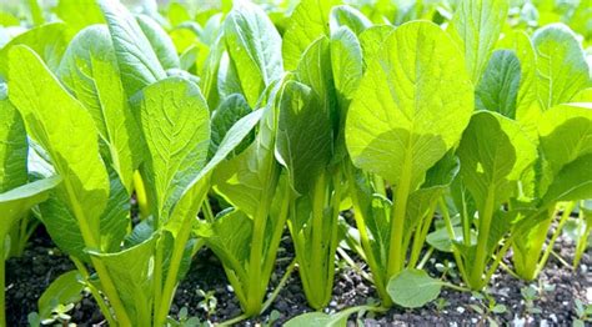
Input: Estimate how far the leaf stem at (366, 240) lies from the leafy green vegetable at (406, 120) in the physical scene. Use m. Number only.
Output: 0.157
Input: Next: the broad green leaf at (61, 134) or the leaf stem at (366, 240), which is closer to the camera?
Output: broad green leaf
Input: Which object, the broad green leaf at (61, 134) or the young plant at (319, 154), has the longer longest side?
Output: young plant
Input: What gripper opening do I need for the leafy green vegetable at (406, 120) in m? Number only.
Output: 0.085
